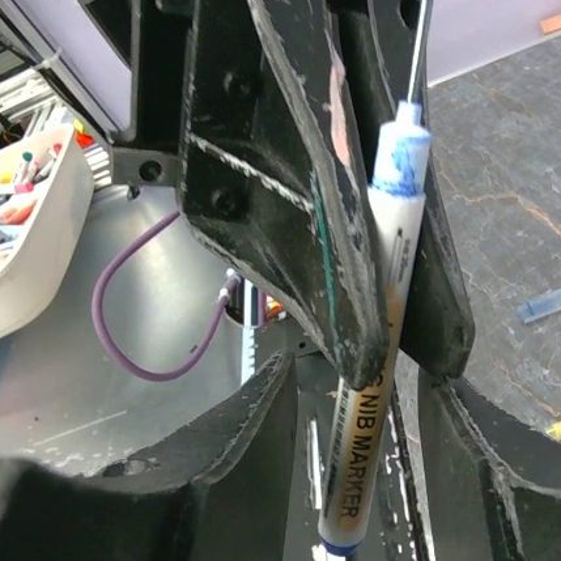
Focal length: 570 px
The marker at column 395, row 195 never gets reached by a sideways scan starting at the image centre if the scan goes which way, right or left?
Left

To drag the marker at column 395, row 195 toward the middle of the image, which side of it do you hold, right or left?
Left

